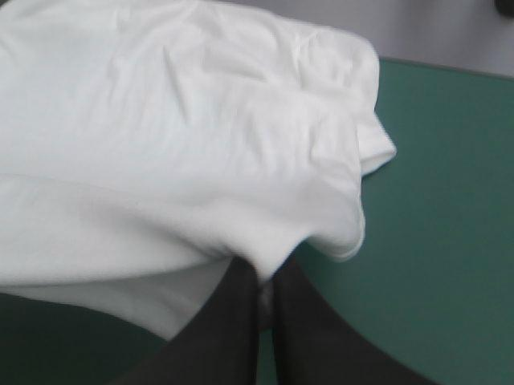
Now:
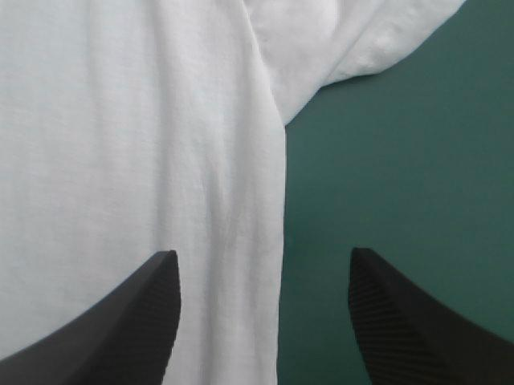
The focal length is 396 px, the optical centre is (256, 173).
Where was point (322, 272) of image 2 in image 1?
out of view
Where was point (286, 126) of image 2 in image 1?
out of view
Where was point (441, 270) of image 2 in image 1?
out of view
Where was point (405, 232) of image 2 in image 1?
out of view
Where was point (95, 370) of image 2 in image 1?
on the gripper
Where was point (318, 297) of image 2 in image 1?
out of view
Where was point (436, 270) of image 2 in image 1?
out of view
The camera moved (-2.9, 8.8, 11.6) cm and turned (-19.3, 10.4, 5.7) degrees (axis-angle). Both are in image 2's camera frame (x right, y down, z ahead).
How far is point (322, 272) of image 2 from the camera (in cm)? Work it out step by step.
Match in image 1: out of view, so can't triangulate
Depth ≈ 21.3 cm
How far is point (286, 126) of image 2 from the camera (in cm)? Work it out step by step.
Match in image 1: out of view, so can't triangulate
Depth ≈ 21.6 cm
